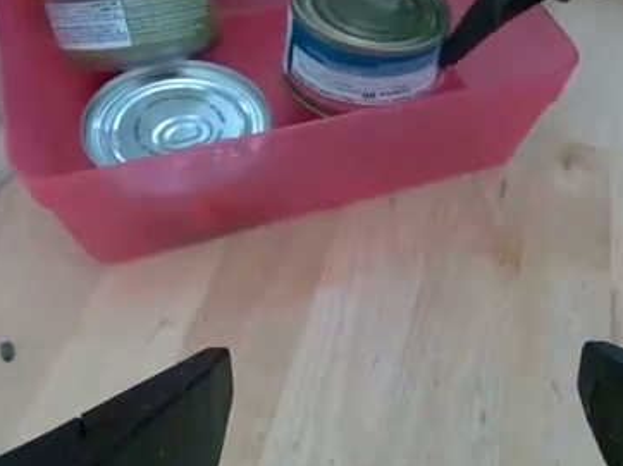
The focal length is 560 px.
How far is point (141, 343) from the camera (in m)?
0.236
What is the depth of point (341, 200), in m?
0.279
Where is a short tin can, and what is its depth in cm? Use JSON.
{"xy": [369, 24], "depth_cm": 26.2}
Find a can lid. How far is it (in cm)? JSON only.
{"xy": [169, 107], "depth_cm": 26.4}
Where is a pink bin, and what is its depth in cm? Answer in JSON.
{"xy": [143, 207], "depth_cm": 22.6}
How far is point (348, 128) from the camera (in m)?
0.230
